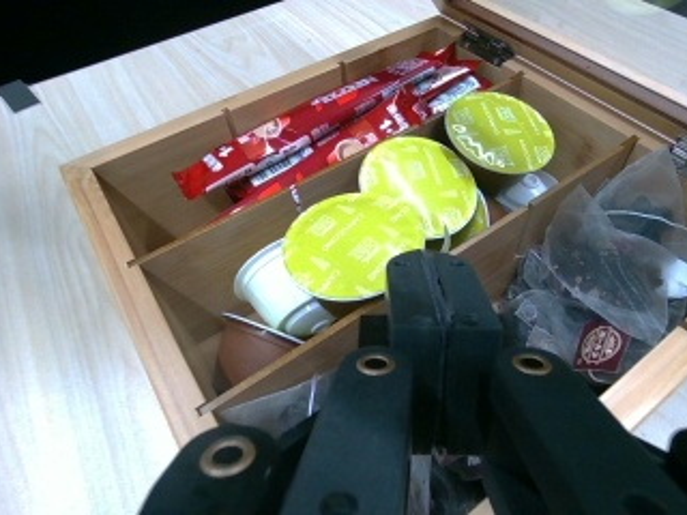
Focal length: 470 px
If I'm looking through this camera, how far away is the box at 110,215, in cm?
20.1 centimeters from the camera.
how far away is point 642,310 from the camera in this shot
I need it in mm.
The camera is 155 millimeters from point 642,310.
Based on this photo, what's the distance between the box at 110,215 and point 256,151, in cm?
Around 6.6 centimeters.
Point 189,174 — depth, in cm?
Around 21.6 centimeters.
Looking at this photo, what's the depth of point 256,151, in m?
Roughly 0.216 meters.
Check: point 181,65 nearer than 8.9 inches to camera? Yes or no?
no
